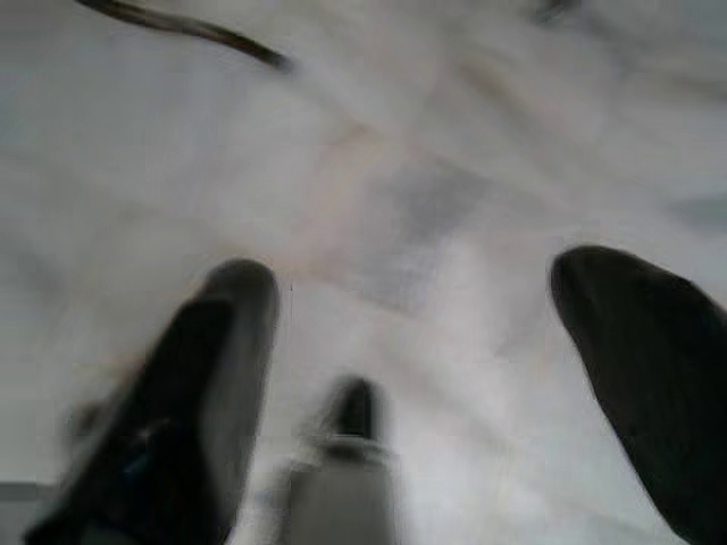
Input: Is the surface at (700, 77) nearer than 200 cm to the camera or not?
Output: Yes.
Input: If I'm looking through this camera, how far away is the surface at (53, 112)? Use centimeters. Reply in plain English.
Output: It's roughly 81.1 cm from the lens.
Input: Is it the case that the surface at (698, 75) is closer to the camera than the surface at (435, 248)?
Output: No.
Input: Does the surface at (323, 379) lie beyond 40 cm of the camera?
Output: Yes.
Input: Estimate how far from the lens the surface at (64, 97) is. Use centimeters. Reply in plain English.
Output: I'd say 81.4 cm.
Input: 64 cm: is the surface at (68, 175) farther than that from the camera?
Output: Yes.
